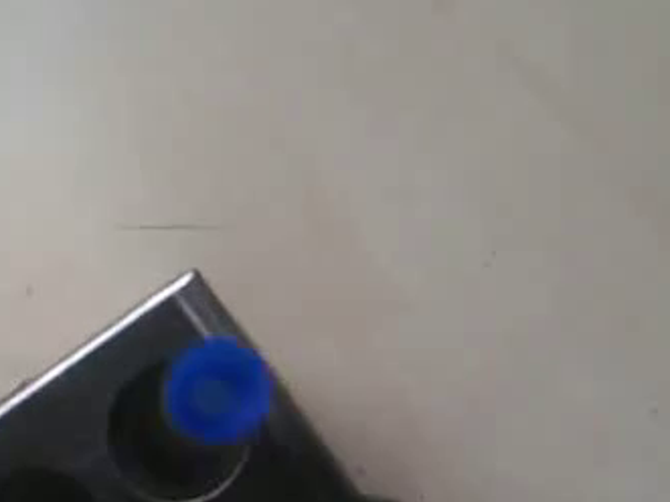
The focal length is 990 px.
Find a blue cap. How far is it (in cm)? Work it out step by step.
Pixel: (217, 397)
Edge pixels: (164, 390), (272, 390)
Span in pixels = 272 - 164 = 108 px
Actual span ~ 1.5 cm
Distance = focal length * actual span / span in pixels = 990 * 1.5 / 108 = 13.8 cm
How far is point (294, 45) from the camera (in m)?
0.25
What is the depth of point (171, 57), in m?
0.24
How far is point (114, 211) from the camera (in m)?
0.24
